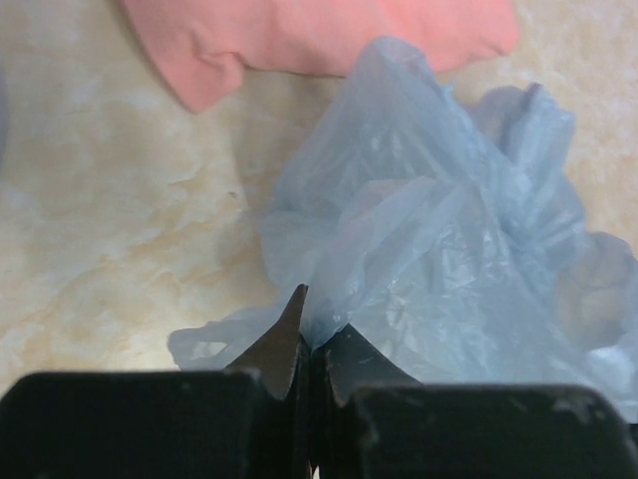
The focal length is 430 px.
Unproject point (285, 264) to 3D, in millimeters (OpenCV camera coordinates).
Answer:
(-22, 16, 280)

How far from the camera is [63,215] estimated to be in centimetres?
23.9

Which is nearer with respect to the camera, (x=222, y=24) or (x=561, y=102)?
(x=222, y=24)

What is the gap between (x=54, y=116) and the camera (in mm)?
236

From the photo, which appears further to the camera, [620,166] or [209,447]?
[620,166]

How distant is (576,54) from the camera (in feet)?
1.472

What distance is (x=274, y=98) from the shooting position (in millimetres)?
296

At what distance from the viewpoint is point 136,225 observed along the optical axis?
0.257 m

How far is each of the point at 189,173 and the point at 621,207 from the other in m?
0.478

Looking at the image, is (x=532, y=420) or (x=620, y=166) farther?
(x=620, y=166)

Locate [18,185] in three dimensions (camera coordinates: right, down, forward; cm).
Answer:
(-16.2, -2.9, 22.9)

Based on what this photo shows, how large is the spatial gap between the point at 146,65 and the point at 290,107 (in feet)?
0.312

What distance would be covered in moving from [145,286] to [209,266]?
4.0 centimetres

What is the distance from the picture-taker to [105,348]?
0.821 feet

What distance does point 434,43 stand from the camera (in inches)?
13.51

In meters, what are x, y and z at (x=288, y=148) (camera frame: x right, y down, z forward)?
(-0.021, -0.063, 0.302)

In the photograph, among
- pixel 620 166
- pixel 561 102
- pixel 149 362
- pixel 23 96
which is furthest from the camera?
pixel 620 166

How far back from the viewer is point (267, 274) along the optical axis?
293 millimetres

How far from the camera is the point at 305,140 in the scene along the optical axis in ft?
1.006

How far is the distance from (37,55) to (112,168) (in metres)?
0.070

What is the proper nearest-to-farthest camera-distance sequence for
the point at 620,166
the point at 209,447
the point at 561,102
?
the point at 209,447 → the point at 561,102 → the point at 620,166

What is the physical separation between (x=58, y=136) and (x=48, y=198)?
0.035 meters

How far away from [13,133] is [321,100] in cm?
19.0
